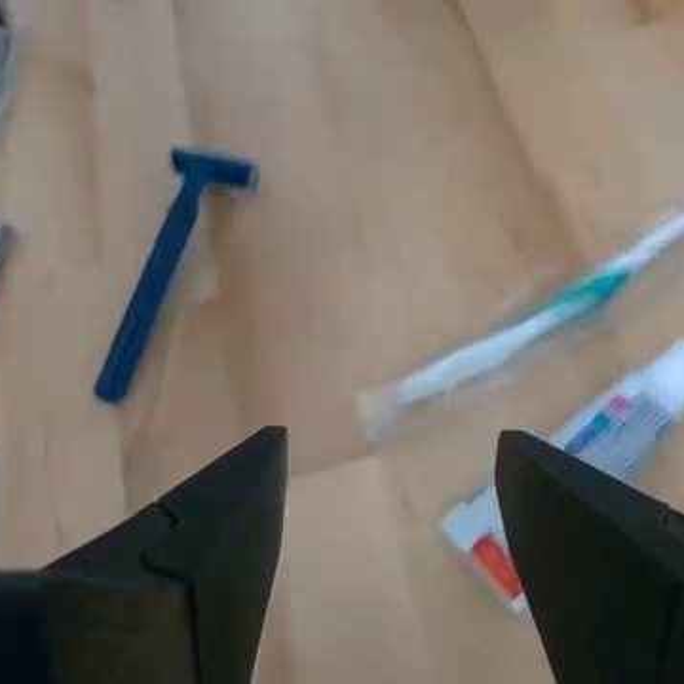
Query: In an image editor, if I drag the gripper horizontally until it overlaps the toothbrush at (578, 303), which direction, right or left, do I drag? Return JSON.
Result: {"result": "right"}
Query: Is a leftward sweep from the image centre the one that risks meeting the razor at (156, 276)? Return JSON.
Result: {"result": "yes"}
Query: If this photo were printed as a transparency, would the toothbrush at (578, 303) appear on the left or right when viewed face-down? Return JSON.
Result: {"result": "left"}
